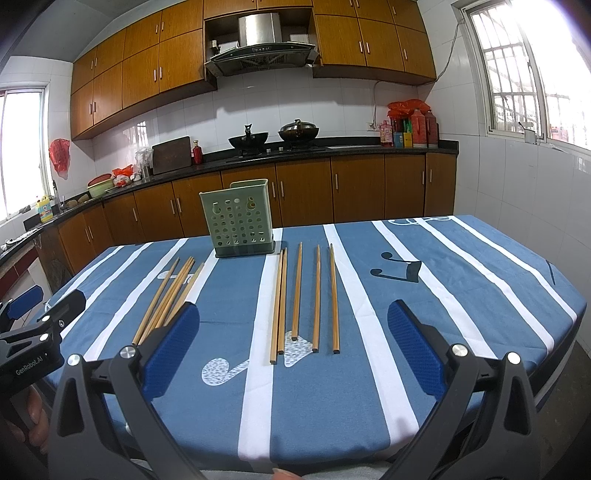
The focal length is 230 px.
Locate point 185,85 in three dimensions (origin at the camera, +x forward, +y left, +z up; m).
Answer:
(1.327, 0.860, 1.228)

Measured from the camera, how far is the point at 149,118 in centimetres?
167.5

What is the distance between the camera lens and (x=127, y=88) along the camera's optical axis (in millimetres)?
1215

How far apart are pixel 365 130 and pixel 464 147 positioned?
0.952 metres

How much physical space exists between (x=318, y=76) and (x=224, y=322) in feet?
6.985

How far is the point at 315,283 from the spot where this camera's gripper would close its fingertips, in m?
0.233

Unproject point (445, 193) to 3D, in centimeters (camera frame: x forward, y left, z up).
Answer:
(163.3, -131.5, 41.3)

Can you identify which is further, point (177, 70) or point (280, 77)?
point (280, 77)

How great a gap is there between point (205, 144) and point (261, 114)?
586 mm

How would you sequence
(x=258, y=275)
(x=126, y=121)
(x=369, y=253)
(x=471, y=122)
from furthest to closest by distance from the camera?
(x=126, y=121) → (x=471, y=122) → (x=369, y=253) → (x=258, y=275)

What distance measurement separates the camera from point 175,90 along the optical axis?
53.85 inches

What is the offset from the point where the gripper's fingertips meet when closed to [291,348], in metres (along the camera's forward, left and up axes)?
(0.113, 0.004, -0.087)

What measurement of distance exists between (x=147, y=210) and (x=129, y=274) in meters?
1.339

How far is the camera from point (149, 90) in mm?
1270

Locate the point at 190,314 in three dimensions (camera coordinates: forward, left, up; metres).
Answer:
(0.102, 0.053, -0.037)

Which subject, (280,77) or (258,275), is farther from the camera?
(280,77)

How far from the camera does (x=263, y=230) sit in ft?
1.467

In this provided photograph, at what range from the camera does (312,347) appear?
0.786 ft

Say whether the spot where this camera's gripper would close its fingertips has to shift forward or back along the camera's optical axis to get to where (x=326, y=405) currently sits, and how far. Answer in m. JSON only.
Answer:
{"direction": "forward", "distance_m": 0.041}

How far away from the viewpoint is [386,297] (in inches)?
11.96

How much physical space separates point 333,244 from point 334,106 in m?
1.856

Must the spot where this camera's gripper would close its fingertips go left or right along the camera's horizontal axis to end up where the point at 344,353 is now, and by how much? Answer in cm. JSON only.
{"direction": "right", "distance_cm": 5.4}

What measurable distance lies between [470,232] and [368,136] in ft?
5.877

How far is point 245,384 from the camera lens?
0.645ft

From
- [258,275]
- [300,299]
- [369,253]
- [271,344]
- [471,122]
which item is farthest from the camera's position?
[471,122]

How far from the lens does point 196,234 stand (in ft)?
5.262

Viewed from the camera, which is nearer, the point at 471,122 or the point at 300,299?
the point at 300,299
